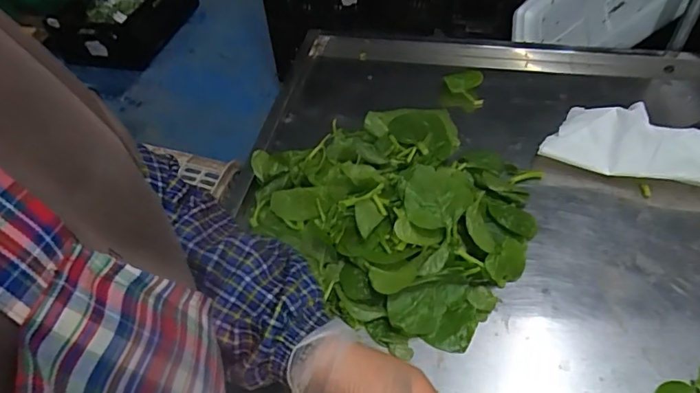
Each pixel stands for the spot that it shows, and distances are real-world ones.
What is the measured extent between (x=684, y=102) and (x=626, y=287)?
358 mm

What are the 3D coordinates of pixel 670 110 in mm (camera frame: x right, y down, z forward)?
(464, -125, 720)

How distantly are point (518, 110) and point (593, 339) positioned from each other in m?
0.335

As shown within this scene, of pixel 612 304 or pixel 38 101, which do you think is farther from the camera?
pixel 612 304

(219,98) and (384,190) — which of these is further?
(219,98)

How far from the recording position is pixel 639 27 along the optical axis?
799 millimetres

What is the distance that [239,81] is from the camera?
2.281 metres

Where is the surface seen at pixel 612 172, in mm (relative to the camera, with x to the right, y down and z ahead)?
(310, -29, 589)

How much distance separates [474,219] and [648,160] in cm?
23.0

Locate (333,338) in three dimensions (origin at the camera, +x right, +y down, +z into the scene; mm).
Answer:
(-12, 103, 362)

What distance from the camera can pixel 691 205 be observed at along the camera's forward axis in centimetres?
58.4

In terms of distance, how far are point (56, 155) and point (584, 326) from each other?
18.63 inches

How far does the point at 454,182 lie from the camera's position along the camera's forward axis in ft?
1.843

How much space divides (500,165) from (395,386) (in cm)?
35.9

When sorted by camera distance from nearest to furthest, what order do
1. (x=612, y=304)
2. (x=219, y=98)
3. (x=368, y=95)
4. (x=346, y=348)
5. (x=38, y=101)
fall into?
(x=38, y=101)
(x=346, y=348)
(x=612, y=304)
(x=368, y=95)
(x=219, y=98)

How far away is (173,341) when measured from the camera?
0.814 ft

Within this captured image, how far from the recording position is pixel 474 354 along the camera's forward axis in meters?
0.478

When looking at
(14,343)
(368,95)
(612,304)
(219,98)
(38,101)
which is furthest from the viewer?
(219,98)

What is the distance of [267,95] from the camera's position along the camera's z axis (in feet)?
7.285

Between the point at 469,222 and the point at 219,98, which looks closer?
the point at 469,222

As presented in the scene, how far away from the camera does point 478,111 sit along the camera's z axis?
712mm

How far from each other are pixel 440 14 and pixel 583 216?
3.985ft

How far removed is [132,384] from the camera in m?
0.222
